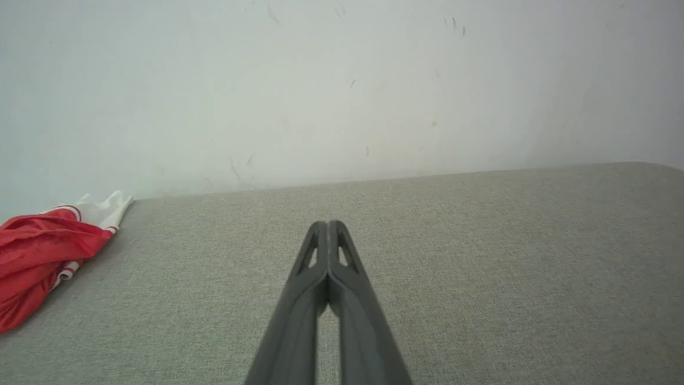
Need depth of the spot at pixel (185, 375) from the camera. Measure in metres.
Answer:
About 0.206 m.
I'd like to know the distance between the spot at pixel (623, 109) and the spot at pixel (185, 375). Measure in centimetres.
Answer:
About 81.9 cm.
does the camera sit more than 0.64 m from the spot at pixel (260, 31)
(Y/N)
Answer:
N.
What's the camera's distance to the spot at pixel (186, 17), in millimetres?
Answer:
About 409 mm.
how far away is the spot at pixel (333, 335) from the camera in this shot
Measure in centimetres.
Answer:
About 22.1 cm.
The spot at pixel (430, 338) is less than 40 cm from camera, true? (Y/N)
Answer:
Y.
